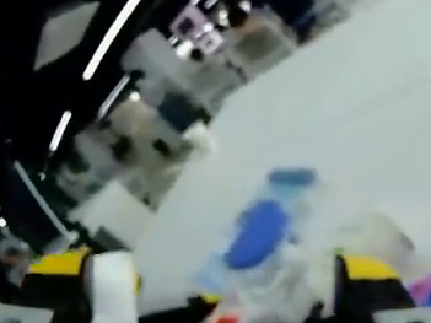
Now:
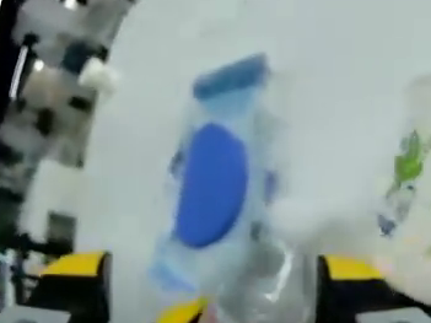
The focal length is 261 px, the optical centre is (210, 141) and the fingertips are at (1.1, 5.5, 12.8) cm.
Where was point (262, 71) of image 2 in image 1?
[313, 179]
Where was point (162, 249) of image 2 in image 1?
[210, 266]
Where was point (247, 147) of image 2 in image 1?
[288, 220]
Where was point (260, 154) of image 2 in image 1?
[294, 225]
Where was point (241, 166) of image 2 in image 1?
[281, 229]
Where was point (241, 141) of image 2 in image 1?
[286, 216]
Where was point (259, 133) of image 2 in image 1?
[298, 214]
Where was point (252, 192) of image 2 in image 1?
[282, 245]
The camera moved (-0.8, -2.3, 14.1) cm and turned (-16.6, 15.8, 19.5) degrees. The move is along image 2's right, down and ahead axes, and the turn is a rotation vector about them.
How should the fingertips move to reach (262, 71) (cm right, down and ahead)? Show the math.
In image 1: (313, 179)
Lens distortion: too large to triangulate
Estimated depth ~ 19.8 cm
Right of the camera ~ 4.1 cm
Down from the camera ~ -5.5 cm
From the fingertips = (right, down, depth) - fingertips = (4.1, -5.5, 19.8) - (1.1, 5.5, 12.8) = (3.0, -11.0, 7.0) cm
Between the fingers? no
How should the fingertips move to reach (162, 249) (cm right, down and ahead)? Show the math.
In image 1: (210, 266)
Lens distortion: too large to triangulate
Estimated depth ~ 24.4 cm
Right of the camera ~ -4.8 cm
Down from the camera ~ 11.0 cm
From the fingertips = (right, down, depth) - fingertips = (-4.8, 11.0, 24.4) - (1.1, 5.5, 12.8) = (-5.9, 5.5, 11.6) cm
Between the fingers? no
